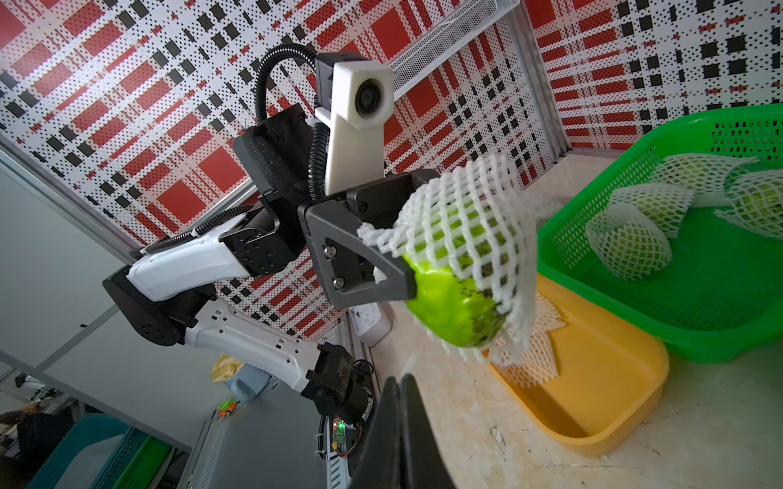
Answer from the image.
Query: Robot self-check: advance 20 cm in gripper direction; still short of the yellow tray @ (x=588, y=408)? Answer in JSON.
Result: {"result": false}
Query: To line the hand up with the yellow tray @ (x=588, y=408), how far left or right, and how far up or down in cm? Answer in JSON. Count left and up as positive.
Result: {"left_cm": -23.9, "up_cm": -23.8}
